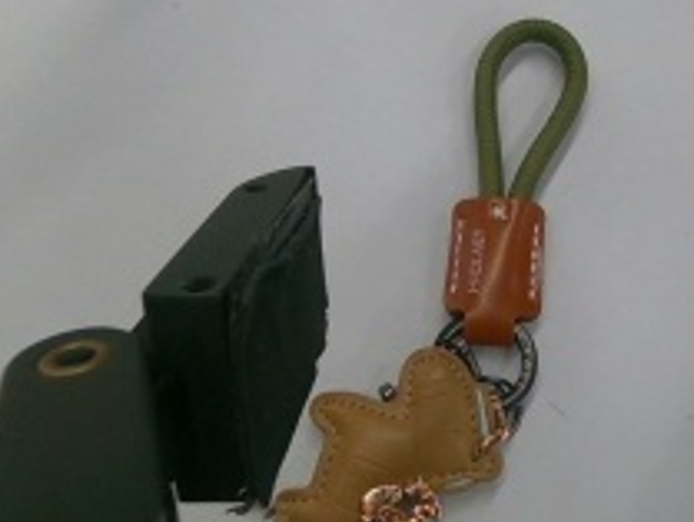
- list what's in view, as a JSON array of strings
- ["black gripper part", "keychain with green cord loop, brown leather tab and metal ring", "tan leather charm", "pale surface"]
- Of point [679, 400] and point [466, 164], is the latter farther from the camera?
- Yep
- Estimate depth: point [430, 261]. Give it in centimeters. Tell me briefly.
- Somewhere near 20.2 centimeters.
- how far the keychain seen at [483, 334] from point [87, 234]
Give it in centimeters. Tell me briefly.
- Somewhere around 11.2 centimeters.
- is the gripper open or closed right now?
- I can't tell, since only one dark jaw is clearly in view.
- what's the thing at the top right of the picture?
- It's a green cord loop attached to a brown leather tab.
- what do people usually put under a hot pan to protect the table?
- A trivet
- So how far away from us is the keychain seen at [483, 334] in this picture? Give it in centimeters. Tell me briefly.
- About 18.4 centimeters.
